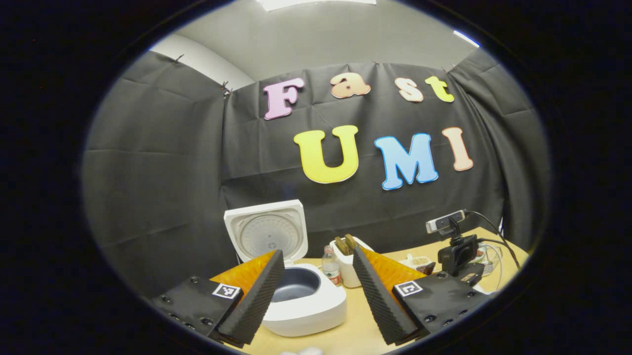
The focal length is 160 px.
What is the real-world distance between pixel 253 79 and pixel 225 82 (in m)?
1.454

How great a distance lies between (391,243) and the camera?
75.5 cm

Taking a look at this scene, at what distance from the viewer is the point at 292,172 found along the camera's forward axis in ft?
2.850

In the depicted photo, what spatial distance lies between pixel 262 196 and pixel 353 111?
0.789 metres

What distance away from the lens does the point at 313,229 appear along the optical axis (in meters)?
0.832

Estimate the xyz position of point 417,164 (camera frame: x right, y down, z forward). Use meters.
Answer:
(0.556, -0.090, 0.734)

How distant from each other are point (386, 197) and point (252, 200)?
30.03 inches

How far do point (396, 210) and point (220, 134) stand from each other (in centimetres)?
125.4

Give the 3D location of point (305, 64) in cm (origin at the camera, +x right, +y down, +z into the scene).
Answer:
(-16.6, -197.4, 177.5)

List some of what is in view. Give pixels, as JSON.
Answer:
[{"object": "open rice cooker", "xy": [301, 301]}, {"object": "bench", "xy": [355, 335]}]

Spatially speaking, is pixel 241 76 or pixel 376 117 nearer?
pixel 376 117

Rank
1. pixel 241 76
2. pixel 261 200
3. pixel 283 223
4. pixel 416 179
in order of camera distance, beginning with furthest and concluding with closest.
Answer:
pixel 241 76 → pixel 261 200 → pixel 416 179 → pixel 283 223

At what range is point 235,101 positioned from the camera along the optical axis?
0.965 meters

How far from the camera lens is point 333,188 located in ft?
2.717

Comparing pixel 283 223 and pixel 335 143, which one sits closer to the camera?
pixel 283 223

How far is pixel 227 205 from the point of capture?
0.897m

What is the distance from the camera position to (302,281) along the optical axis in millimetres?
507

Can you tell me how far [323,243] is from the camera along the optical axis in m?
0.822
